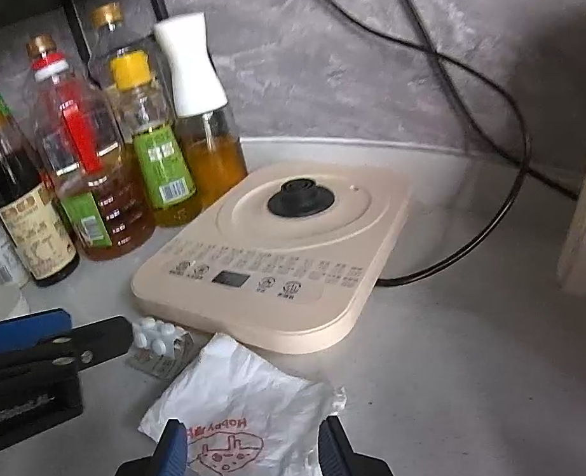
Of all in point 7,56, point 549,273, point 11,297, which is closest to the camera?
point 549,273

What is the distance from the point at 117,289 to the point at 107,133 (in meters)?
0.15

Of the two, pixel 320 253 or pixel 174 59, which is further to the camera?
pixel 174 59

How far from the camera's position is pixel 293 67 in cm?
36.8

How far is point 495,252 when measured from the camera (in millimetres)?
284

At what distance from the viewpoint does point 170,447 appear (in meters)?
0.09

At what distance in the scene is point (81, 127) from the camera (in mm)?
298

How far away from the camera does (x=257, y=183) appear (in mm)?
379

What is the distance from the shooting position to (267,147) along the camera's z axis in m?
0.43

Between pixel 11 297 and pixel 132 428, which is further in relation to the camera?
pixel 11 297

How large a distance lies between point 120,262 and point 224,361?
0.668 feet

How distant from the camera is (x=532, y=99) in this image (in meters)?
0.28

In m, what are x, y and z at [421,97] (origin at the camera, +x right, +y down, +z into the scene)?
(0.117, -0.132, 0.329)

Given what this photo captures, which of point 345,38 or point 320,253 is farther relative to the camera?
point 345,38

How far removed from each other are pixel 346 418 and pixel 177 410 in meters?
0.09

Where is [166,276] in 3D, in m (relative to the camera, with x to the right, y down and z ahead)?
(-0.091, 0.026, 0.271)

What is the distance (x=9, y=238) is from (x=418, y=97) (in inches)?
16.15

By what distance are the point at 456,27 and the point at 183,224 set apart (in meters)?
0.33

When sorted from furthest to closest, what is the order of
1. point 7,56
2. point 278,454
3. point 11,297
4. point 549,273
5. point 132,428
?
point 7,56
point 11,297
point 549,273
point 132,428
point 278,454

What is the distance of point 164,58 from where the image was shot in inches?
13.45

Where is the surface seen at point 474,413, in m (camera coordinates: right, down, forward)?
(0.097, 0.085, 0.173)

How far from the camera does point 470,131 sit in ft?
1.05

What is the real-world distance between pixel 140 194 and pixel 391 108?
0.26 m
